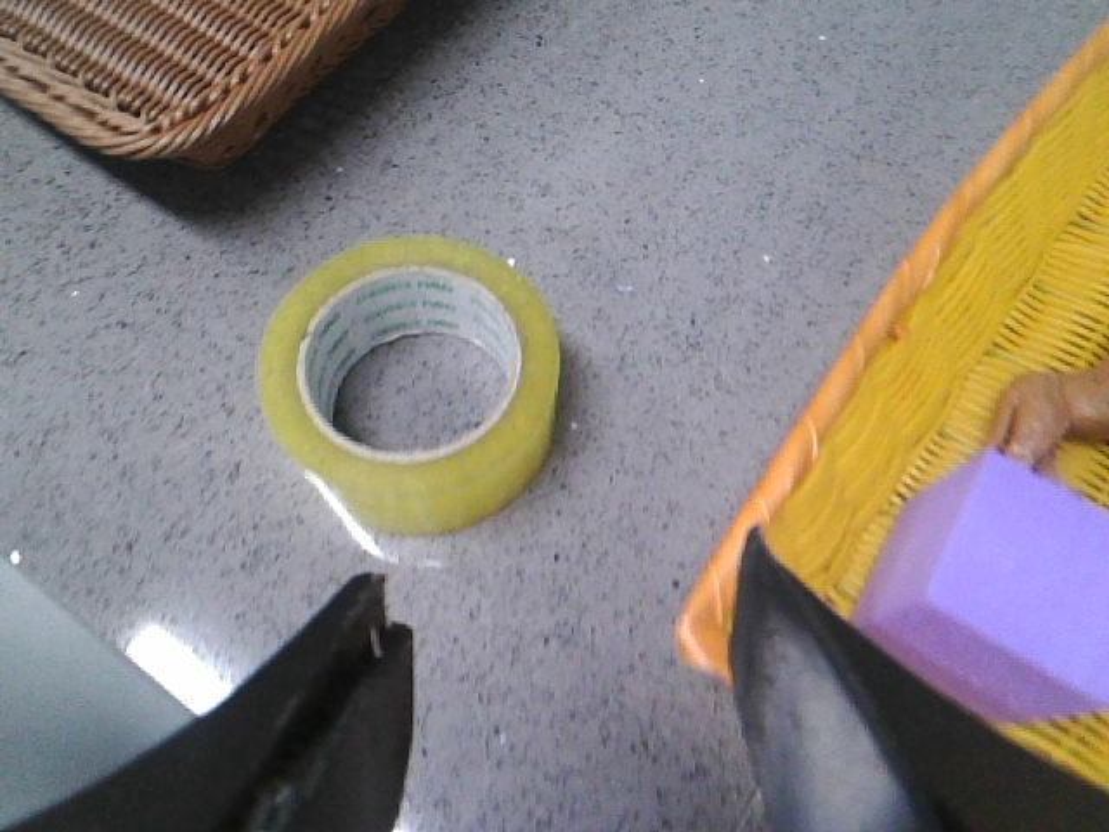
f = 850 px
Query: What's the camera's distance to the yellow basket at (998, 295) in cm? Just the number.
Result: 36.3
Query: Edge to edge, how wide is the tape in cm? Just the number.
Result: 11.5
